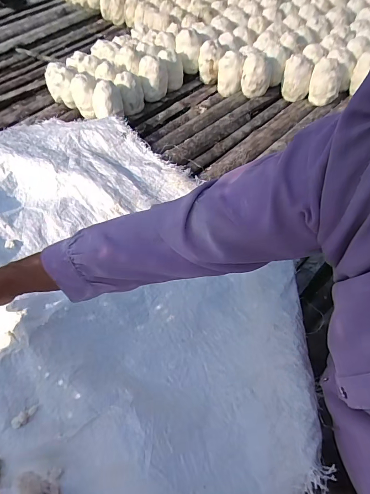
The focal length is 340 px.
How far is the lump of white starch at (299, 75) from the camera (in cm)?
95.1
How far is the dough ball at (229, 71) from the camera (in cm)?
96.8
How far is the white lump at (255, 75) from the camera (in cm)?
93.8
